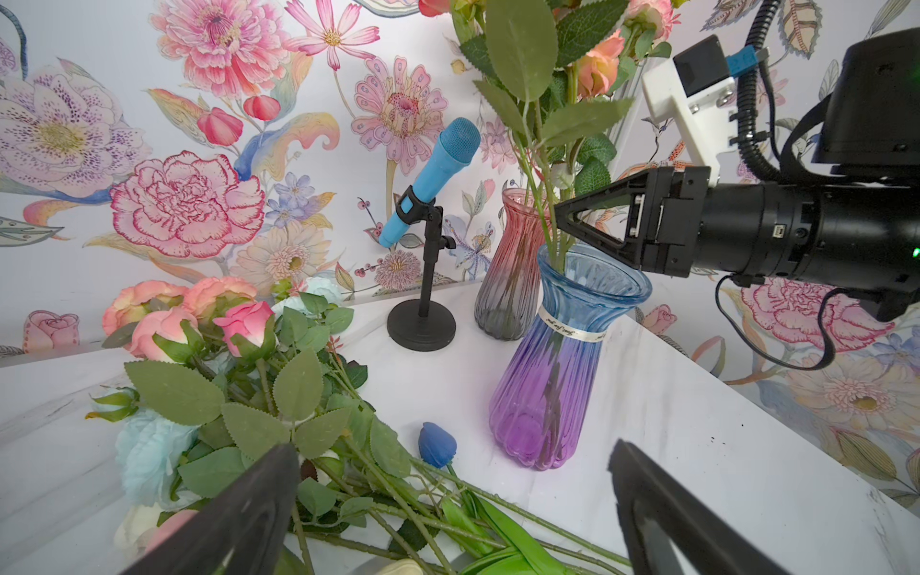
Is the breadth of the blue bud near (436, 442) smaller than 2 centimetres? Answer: no
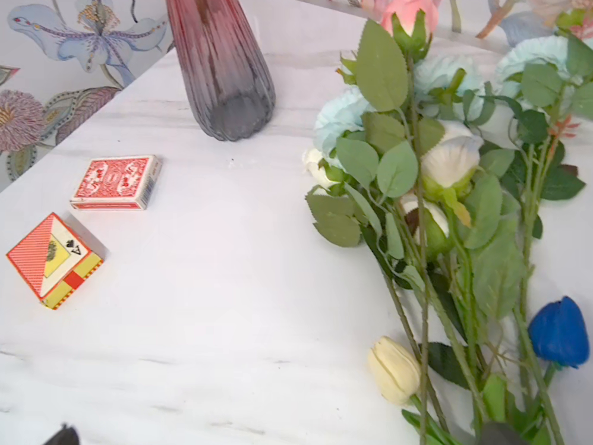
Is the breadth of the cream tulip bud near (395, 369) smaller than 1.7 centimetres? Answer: no
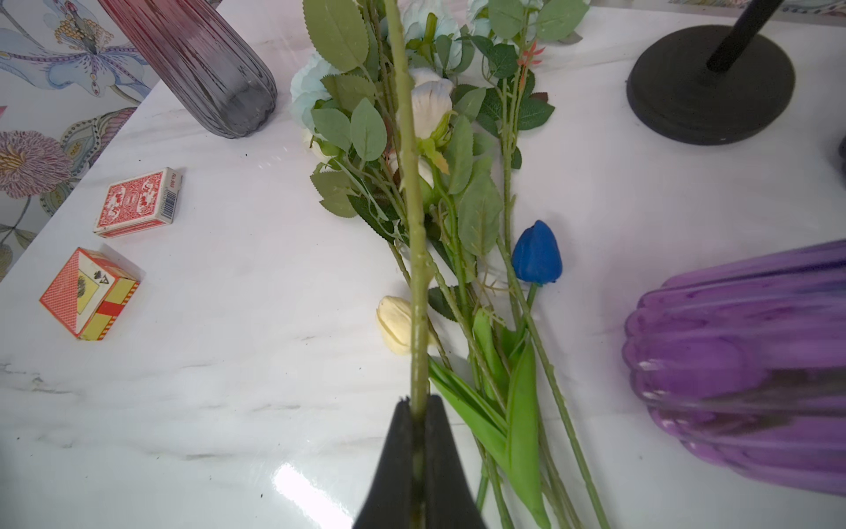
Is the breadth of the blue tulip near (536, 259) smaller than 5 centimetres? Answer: yes
